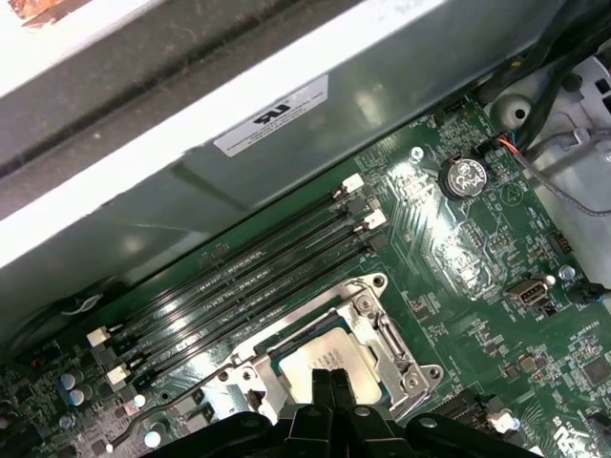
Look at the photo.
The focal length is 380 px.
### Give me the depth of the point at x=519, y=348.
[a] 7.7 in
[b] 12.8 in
a

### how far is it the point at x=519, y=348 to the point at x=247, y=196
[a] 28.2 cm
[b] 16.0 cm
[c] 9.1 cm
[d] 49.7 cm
b

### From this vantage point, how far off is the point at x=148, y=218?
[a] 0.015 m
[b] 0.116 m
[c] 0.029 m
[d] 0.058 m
b

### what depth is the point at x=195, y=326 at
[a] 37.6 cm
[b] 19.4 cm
b

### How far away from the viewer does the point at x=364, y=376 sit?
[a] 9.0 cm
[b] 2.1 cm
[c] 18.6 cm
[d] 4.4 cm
c

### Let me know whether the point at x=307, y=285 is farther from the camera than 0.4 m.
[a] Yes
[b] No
b

